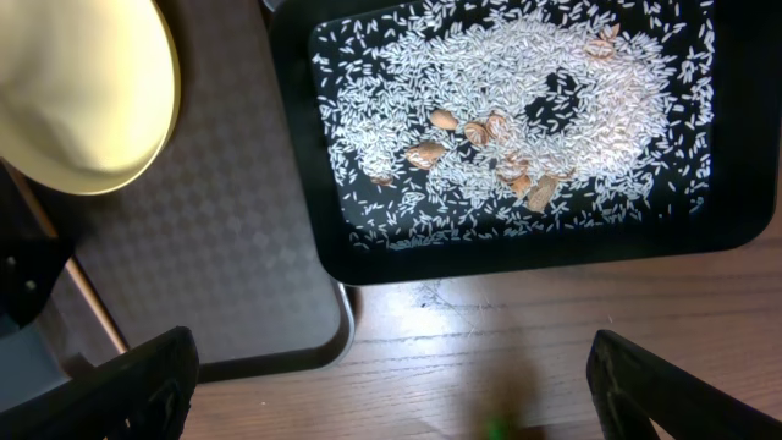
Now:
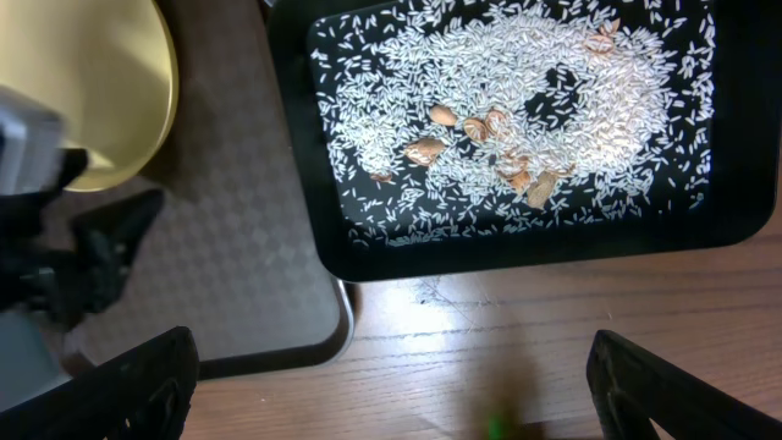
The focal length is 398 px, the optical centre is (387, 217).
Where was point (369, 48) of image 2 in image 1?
[370, 52]
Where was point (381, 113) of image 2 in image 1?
[382, 116]
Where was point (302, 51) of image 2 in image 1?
[303, 56]
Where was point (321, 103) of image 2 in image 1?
[323, 107]
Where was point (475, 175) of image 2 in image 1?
[476, 179]
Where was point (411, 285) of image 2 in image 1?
[411, 288]
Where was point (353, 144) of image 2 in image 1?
[354, 148]
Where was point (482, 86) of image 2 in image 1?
[482, 90]
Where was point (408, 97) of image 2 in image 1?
[409, 101]
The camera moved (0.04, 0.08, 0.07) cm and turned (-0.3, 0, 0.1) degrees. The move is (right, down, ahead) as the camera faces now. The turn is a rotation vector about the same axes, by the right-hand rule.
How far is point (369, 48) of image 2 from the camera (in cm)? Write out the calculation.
In image 1: (370, 52)
Lens distortion: small
With the camera's turn undone = (370, 52) rotated by (0.3, 0, -0.1) degrees = (370, 50)
Shift in y = 50 - 48 = 2 px, too small to triangulate
Depth ~ 26.4 cm
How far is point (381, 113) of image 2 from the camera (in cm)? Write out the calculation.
In image 1: (382, 116)
Lens distortion: small
With the camera's turn undone = (382, 116) rotated by (0.3, 0, -0.1) degrees = (382, 114)
Shift in x = 382 - 381 = 1 px, too small to triangulate
Depth ~ 27.4 cm
